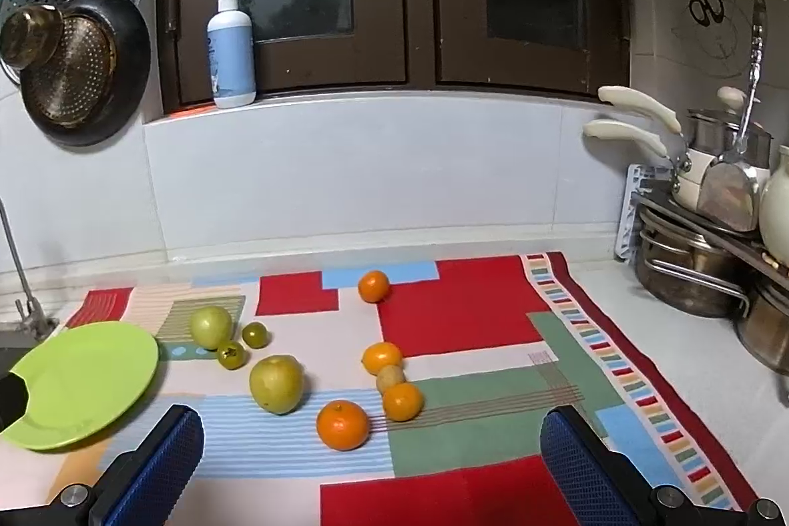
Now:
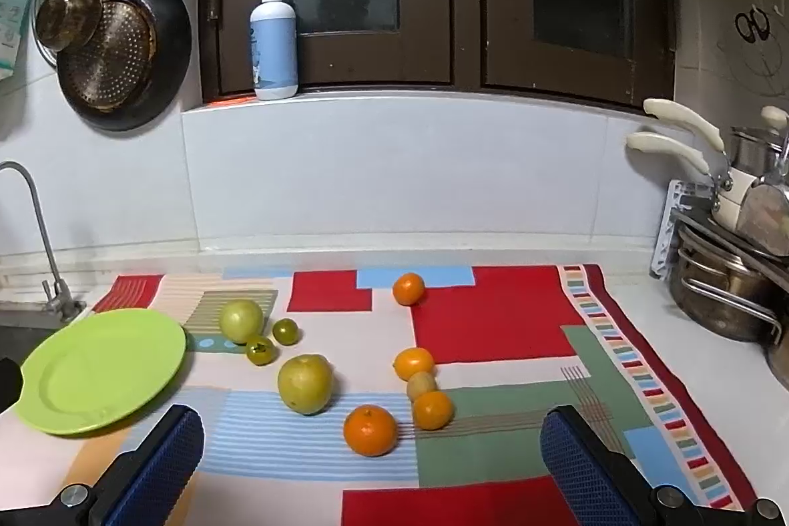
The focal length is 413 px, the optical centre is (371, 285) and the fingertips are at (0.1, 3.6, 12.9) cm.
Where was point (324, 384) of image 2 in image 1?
[295, 384]
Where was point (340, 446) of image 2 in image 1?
[314, 442]
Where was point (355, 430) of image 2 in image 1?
[327, 425]
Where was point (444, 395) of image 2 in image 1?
[413, 387]
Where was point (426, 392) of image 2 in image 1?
[395, 384]
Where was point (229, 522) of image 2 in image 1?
[210, 523]
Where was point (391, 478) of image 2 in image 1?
[366, 471]
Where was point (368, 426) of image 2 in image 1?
[340, 421]
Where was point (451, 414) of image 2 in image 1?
[421, 405]
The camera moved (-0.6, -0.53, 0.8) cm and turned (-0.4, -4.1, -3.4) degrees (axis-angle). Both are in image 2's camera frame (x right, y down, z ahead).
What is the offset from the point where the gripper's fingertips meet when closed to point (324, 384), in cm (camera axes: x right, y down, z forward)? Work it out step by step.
Match in image 1: (295, 384)
Lens distortion: small
Corrected for the turn = (295, 384) rotated by (0.4, 4.1, 3.4) degrees = (320, 376)
Disparity in y = 376 - 384 = -8 px, too small to triangulate
Depth ≈ 33.6 cm
Right of the camera ≈ -3.9 cm
Down from the camera ≈ 8.3 cm
From the fingertips = (right, down, depth) - fingertips = (-3.9, 8.3, 33.6) - (0.1, 3.6, 12.9) = (-4.0, 4.7, 20.7) cm
Is that point where the fingertips would close? no
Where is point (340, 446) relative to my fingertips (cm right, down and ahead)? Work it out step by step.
Match in image 1: (314, 442)
Lens distortion: small
Corrected for the turn = (314, 442) rotated by (0.4, 4.1, 3.4) degrees = (335, 435)
Disparity in y = 435 - 446 = -11 px
Pixels from centre = 435 - 285 = 150 px
Depth = (focal length · move down - pixels from centre · move ahead) / disparity = (413 · (-0.53) - 150 · 0.8) / (-11) = (-218.89 - 120) / (-11) = -338.89 / (-11) = 30.8 cm
Right of the camera ≈ -2.5 cm
Down from the camera ≈ 12.7 cm
From the fingertips = (right, down, depth) - fingertips = (-2.5, 12.7, 30.8) - (0.1, 3.6, 12.9) = (-2.6, 9.1, 17.9) cm
Is that point where the fingertips would close? no
